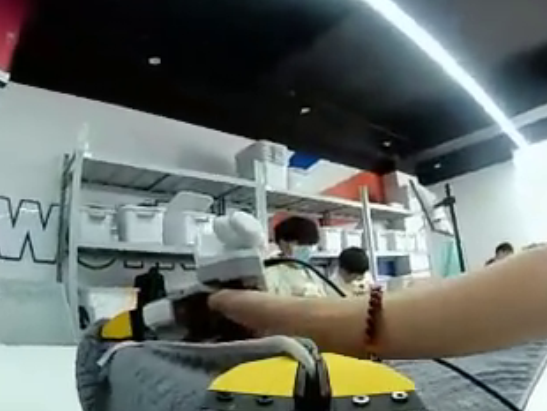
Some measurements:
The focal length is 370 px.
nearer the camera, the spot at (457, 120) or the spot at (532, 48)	the spot at (532, 48)
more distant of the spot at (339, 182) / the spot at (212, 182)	the spot at (339, 182)
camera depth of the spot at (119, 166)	2.46 meters
